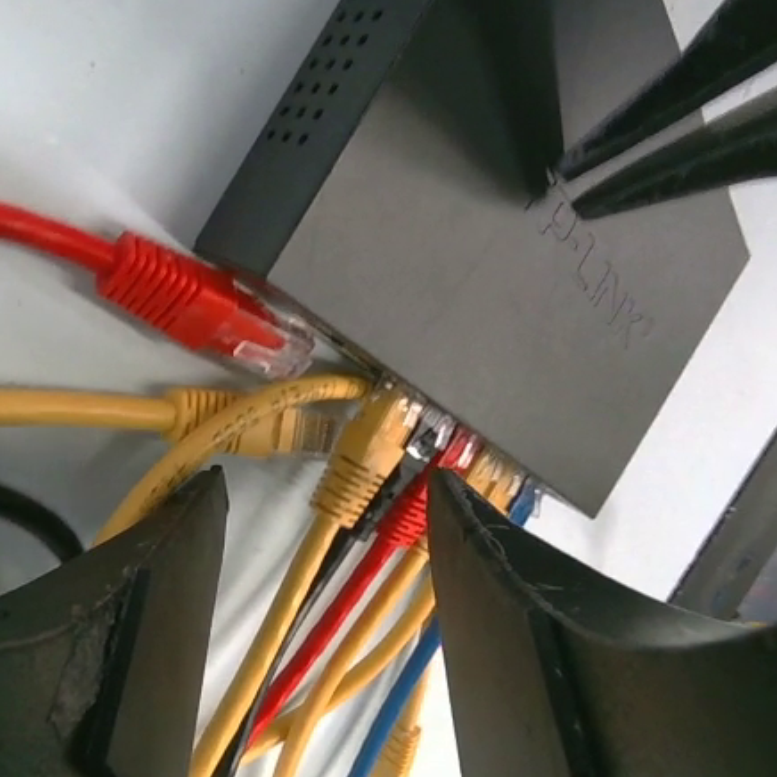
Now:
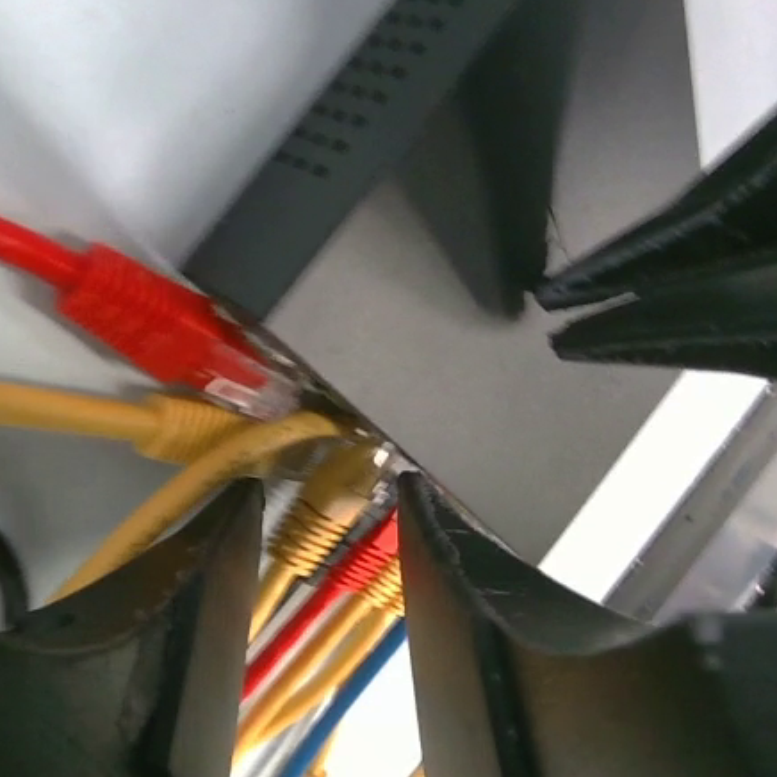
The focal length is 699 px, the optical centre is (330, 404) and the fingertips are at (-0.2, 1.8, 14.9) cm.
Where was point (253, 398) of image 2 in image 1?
[274, 358]
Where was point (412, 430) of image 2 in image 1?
[436, 372]
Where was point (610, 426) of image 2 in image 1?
[650, 369]
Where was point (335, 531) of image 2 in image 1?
[374, 483]
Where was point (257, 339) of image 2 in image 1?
[272, 305]
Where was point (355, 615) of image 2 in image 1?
[413, 572]
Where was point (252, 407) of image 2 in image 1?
[272, 367]
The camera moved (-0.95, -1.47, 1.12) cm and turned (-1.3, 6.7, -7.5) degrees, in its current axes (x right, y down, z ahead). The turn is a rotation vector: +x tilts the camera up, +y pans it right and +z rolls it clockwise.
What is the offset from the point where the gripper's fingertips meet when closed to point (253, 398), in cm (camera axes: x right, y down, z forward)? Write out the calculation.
In image 1: (274, 358)
Lens distortion: small
Corrected for the turn = (274, 358) rotated by (1.3, -6.7, 7.5) degrees = (198, 329)
Shift in y = 329 - 398 = -69 px
Pixels from centre = 329 - 404 = -75 px
Depth = (focal length * move down - pixels from centre * move ahead) / shift = (699 * (-1.47) - (-75) * 1.12) / (-69) = (-1027.53 - (-84)) / (-69) = -943.53 / (-69) = 13.7 cm
Right of the camera = (x - centre x) * depth / focal length = (253 - 330) * 13.7 / 699 = -1.5 cm
Down from the camera = (y - centre y) * depth / focal length = (398 - 404) * 13.7 / 699 = -0.1 cm
Offset = (right, down, depth) - fingertips = (-1.5, -0.1, 13.7) - (-0.2, 1.8, 14.9) = (-1.3, -1.9, -1.2) cm
Between the fingers? no
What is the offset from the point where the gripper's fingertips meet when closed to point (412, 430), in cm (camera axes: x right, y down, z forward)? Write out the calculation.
In image 1: (436, 372)
Lens distortion: small
Corrected for the turn = (436, 372) rotated by (1.3, -6.7, 7.5) degrees = (358, 365)
Shift in y = 365 - 430 = -65 px
Pixels from centre = 365 - 404 = -39 px
Depth = (focal length * move down - pixels from centre * move ahead) / shift = (699 * (-1.47) - (-39) * 1.12) / (-65) = (-1027.53 - (-43.68)) / (-65) = -983.85 / (-65) = 15.1 cm
Right of the camera = (x - centre x) * depth / focal length = (412 - 330) * 15.1 / 699 = 1.8 cm
Down from the camera = (y - centre y) * depth / focal length = (430 - 404) * 15.1 / 699 = 0.6 cm
Offset = (right, down, depth) - fingertips = (1.8, 0.6, 15.1) - (-0.2, 1.8, 14.9) = (2.0, -1.2, 0.2) cm
Between the fingers? maybe
